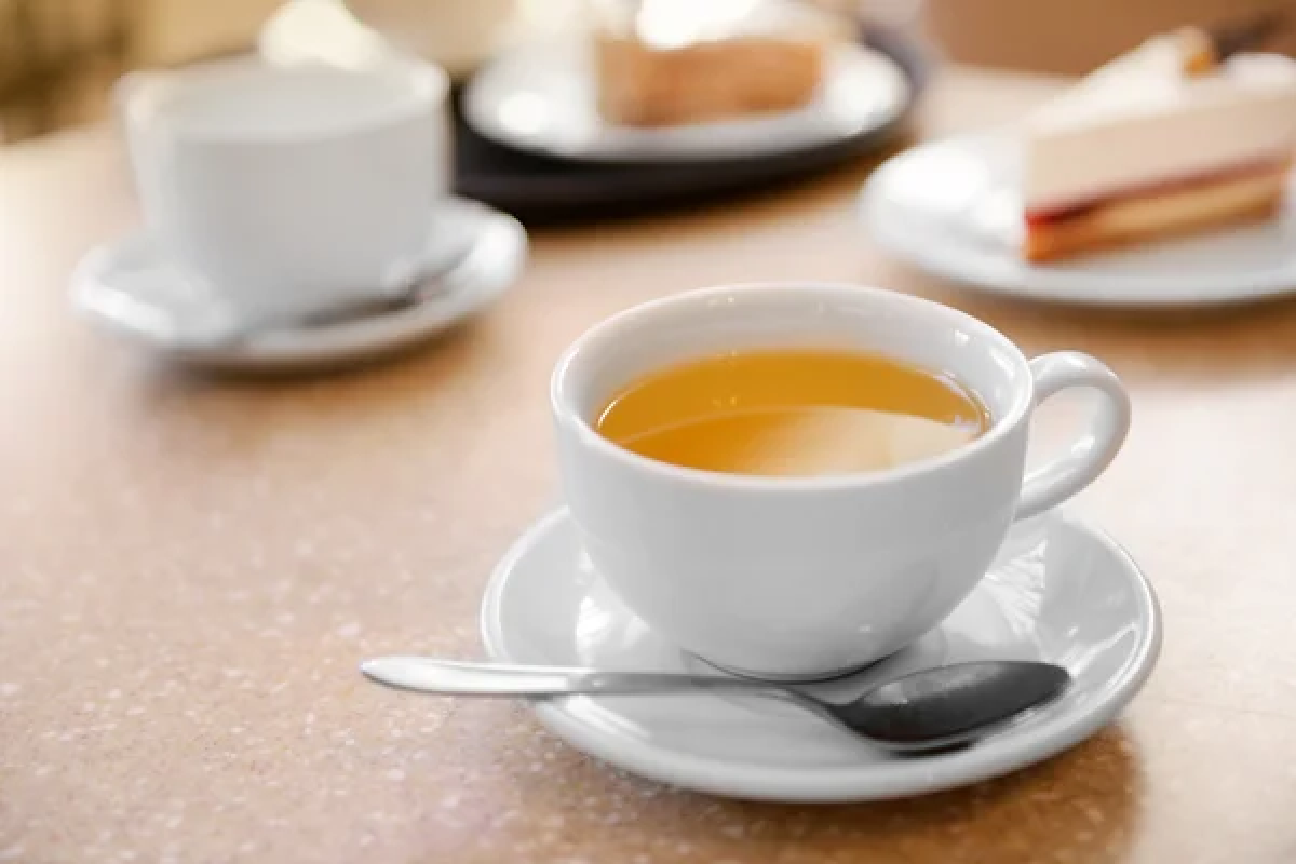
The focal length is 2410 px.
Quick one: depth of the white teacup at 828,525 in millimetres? 477
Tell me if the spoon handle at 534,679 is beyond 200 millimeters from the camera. yes
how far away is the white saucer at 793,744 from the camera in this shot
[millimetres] 490
